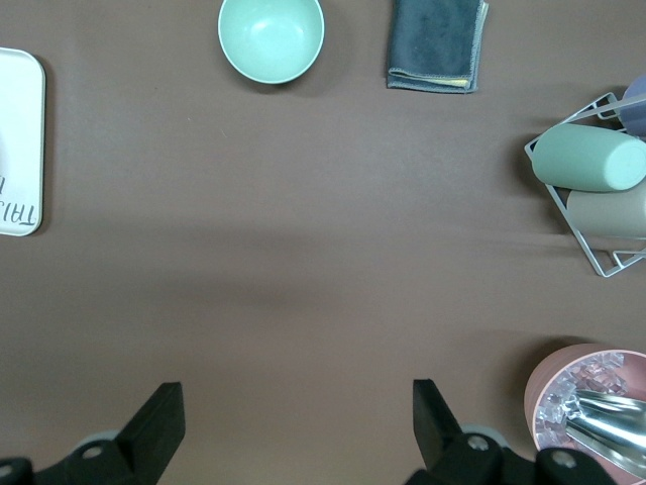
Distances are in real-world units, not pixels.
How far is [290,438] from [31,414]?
427 millimetres

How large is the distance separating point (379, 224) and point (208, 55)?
344 millimetres

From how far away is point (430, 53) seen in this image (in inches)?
20.86

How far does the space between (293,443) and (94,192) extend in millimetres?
498

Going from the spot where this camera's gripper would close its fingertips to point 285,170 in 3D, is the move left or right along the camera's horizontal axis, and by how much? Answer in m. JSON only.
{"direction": "left", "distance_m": 0.048}

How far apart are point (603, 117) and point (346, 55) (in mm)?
361

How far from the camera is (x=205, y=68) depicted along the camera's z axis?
55.4 cm

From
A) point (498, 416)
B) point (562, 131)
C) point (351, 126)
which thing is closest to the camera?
point (562, 131)

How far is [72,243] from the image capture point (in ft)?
1.953

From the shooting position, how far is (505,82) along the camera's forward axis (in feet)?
1.779

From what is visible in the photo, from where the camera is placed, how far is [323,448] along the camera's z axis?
625mm

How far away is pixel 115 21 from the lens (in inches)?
21.66

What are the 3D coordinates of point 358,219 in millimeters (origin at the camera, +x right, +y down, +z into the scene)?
(49, -36, 575)

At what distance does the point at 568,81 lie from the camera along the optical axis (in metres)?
0.539

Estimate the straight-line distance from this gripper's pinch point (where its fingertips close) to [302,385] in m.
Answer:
0.478

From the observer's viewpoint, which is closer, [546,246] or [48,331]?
[546,246]

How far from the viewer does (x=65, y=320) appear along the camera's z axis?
2.010 ft

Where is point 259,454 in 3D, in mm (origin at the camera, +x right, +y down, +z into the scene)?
(-106, 341, 630)

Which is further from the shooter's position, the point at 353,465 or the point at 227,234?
the point at 353,465

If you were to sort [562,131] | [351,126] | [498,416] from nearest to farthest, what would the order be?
1. [562,131]
2. [351,126]
3. [498,416]

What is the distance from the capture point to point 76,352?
0.619m

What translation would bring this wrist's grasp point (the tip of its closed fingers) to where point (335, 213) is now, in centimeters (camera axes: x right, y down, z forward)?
(2.6, -10.4, 41.2)

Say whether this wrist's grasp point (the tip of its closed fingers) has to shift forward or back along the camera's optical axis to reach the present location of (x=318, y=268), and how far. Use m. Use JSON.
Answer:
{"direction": "forward", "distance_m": 0.423}

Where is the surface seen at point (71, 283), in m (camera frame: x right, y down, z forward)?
(-0.397, 0.061, 0.604)

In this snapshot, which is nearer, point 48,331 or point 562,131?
point 562,131

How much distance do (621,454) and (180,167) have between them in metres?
0.725

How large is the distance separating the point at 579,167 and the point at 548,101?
16.0 cm
